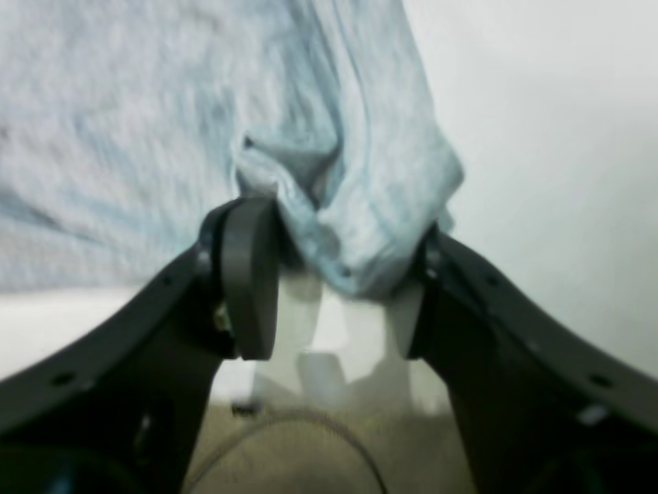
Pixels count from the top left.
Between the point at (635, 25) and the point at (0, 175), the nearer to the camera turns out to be the point at (635, 25).
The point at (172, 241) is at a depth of 12.9 cm.
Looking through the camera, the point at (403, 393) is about 12.9 cm away.
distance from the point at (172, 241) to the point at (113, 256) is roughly 2.2 cm
